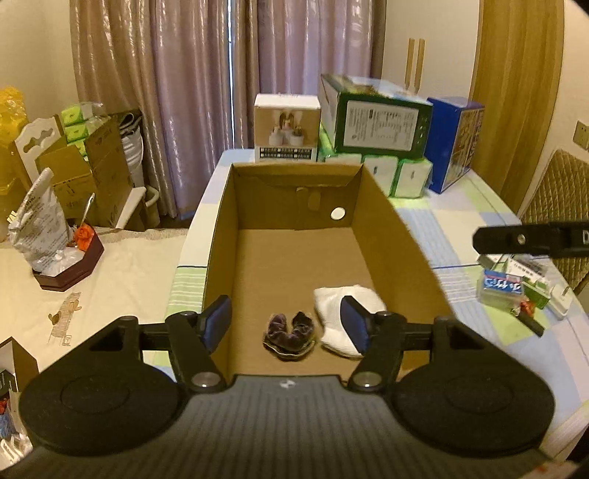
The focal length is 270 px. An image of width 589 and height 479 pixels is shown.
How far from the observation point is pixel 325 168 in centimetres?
42.0

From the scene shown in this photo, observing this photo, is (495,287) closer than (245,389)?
No

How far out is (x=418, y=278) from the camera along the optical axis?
0.268 m

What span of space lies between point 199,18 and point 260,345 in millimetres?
1522

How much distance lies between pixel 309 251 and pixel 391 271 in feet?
0.498

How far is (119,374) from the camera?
5.4 centimetres

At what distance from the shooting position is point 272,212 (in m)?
0.467

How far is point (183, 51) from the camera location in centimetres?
118.3

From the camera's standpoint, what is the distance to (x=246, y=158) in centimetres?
71.8

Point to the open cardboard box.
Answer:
(228, 221)

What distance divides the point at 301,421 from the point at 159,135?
1.685 meters

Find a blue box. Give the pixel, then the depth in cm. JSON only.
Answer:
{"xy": [455, 142], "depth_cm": 52.7}

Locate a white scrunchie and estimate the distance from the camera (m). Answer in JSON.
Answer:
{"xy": [331, 313], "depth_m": 0.316}

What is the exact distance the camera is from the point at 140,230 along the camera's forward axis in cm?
127.6

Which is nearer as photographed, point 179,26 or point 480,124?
point 480,124

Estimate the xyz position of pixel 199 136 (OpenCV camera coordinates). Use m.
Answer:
(-0.533, -0.586, 1.538)

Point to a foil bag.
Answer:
(39, 236)

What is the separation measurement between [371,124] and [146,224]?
4.313 feet

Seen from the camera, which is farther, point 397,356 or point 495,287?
point 495,287

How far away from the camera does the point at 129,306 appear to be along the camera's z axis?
25.92 inches

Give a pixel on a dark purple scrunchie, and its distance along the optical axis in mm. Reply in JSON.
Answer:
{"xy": [291, 336], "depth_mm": 291}

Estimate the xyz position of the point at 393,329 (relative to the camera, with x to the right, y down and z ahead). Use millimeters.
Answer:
(36, 33, 85)
